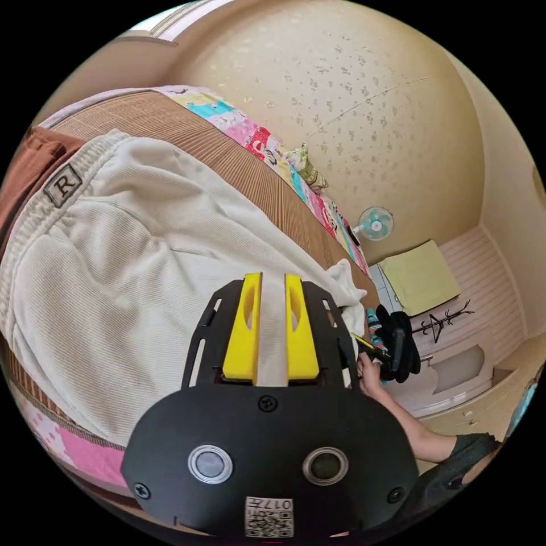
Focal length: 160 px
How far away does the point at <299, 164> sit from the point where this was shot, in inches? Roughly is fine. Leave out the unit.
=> 43
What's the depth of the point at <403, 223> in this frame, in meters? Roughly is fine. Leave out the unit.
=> 1.72
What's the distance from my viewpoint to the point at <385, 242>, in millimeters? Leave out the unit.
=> 2014
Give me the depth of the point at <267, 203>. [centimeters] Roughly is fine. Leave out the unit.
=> 51
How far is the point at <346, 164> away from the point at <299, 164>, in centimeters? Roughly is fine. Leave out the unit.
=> 58
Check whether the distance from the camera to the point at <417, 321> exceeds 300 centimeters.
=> no
